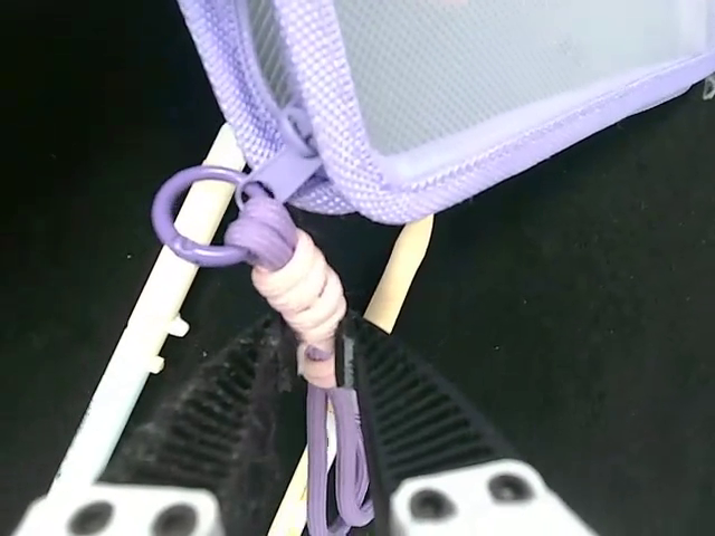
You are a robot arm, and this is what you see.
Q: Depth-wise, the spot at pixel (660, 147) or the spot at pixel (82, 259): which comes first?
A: The spot at pixel (82, 259).
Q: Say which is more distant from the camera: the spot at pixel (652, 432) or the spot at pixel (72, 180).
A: The spot at pixel (652, 432).
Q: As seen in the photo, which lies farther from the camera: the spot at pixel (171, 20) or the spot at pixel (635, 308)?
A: The spot at pixel (635, 308).
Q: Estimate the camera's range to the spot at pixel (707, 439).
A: Roughly 23.9 cm.
